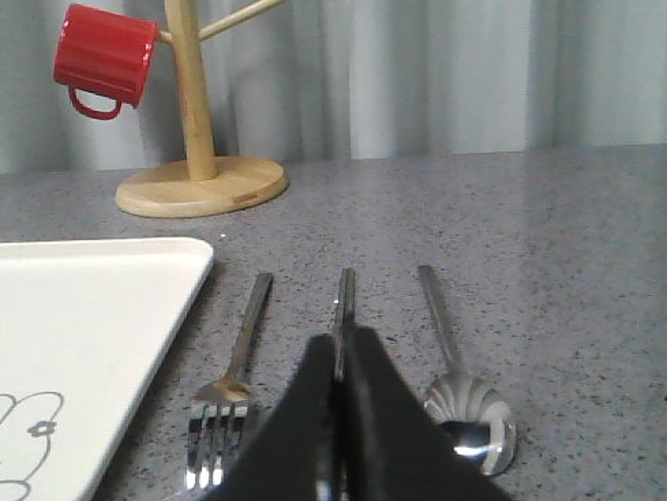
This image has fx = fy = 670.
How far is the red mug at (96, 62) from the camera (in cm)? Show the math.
Actual size ≈ 6.7 cm
Endpoints: (56, 53), (146, 75)
Size in the image = √((146 − 56)² + (75 − 53)²) = 93 px
Depth = focal length × actual size / size in the image = 670 × 6.7 / 93 = 48.3 cm
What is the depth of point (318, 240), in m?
0.474
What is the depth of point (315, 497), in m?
0.068
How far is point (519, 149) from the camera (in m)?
0.675
